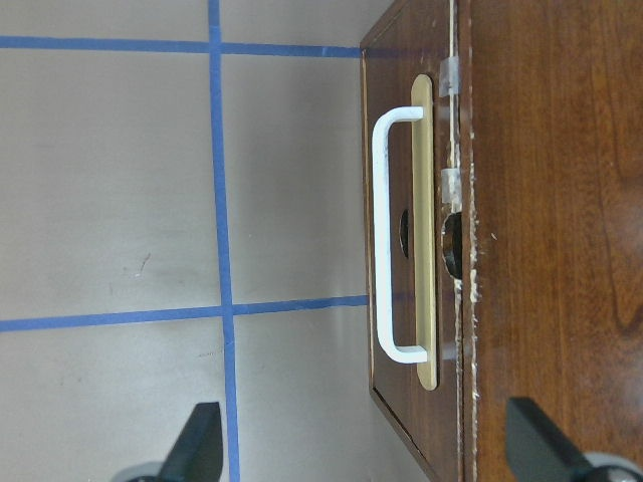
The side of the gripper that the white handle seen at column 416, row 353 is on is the right.
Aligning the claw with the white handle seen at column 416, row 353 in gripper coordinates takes 46 millimeters to the right and 30 millimeters down.
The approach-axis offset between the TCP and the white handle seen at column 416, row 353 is 137 millimeters.
